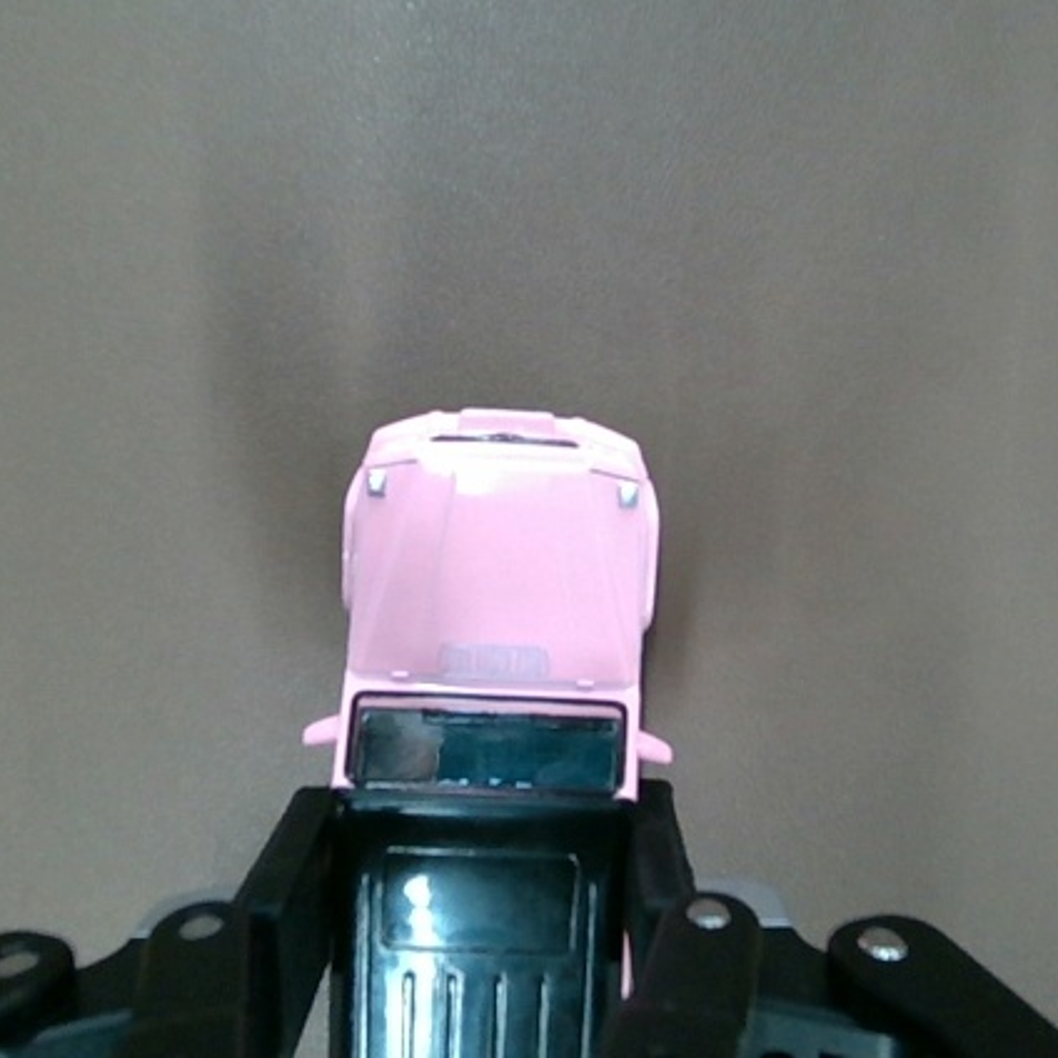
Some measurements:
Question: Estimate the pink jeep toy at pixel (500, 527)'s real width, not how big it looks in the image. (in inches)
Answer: 1.8 in

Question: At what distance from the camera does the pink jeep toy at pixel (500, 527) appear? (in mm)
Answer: 143 mm

